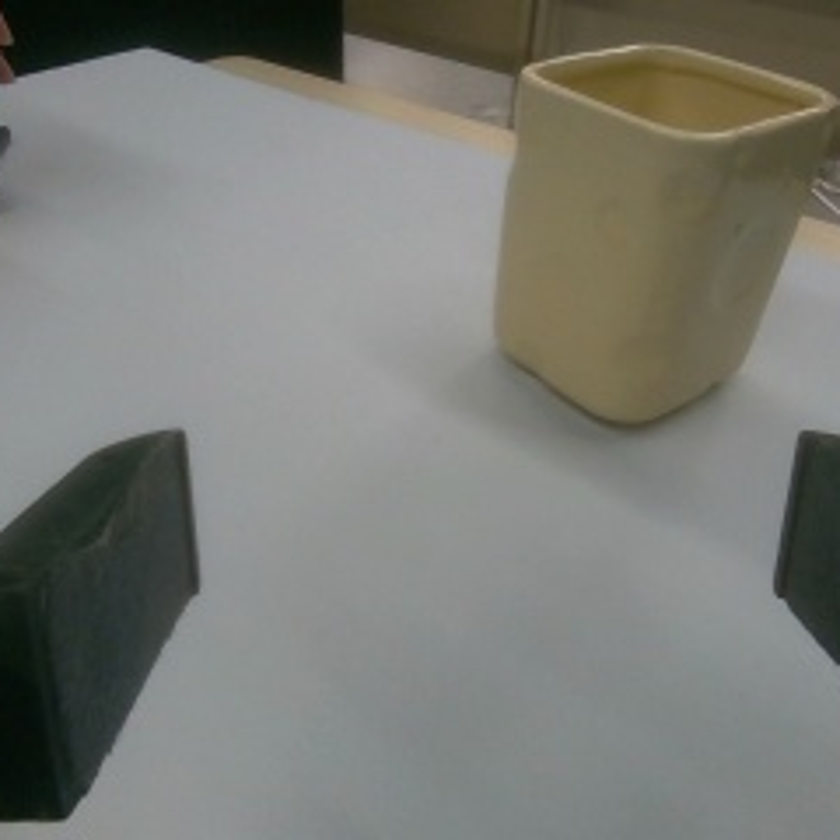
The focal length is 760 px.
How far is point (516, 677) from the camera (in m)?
0.20
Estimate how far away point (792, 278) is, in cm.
37.4
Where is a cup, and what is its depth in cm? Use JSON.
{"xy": [670, 138], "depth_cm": 21.0}
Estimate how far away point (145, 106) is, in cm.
53.1
